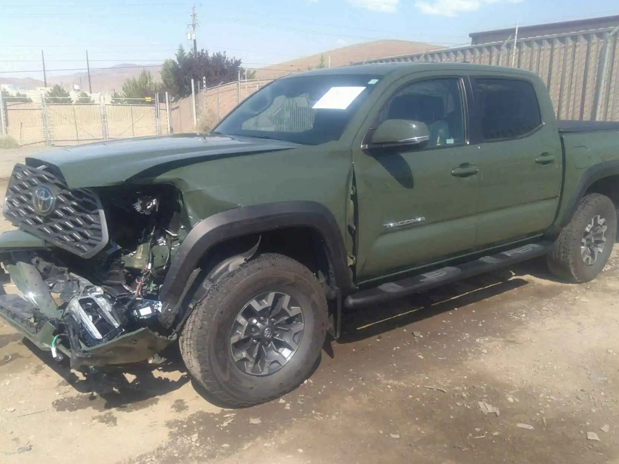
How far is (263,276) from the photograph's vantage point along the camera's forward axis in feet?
10.3

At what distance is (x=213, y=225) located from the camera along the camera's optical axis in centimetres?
289

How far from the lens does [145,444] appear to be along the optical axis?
2.98 m

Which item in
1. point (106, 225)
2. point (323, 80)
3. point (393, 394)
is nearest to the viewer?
point (106, 225)

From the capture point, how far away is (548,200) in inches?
187

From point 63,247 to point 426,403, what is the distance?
2291 mm

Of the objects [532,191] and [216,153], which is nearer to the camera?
[216,153]

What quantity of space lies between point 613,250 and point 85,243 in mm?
6092

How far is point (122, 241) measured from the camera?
311 centimetres

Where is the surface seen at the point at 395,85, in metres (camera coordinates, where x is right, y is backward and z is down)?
(0.58, -3.74, -0.99)

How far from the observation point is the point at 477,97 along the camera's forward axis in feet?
13.8

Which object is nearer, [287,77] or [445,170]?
[445,170]

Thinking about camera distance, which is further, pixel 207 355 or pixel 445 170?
pixel 445 170

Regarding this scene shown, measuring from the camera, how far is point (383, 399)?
342 centimetres

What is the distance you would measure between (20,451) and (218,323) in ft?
4.03

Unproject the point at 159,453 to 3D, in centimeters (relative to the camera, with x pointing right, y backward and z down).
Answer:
(-79, -290, 117)

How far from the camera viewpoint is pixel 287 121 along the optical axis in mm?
3952

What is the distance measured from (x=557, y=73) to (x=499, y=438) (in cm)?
1044

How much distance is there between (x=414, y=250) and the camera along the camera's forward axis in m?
3.83

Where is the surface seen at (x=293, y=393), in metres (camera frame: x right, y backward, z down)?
(-0.10, -3.49, 1.03)

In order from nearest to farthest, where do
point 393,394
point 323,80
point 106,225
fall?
point 106,225, point 393,394, point 323,80

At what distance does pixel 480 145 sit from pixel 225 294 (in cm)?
228

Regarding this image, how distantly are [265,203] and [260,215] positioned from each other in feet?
0.28
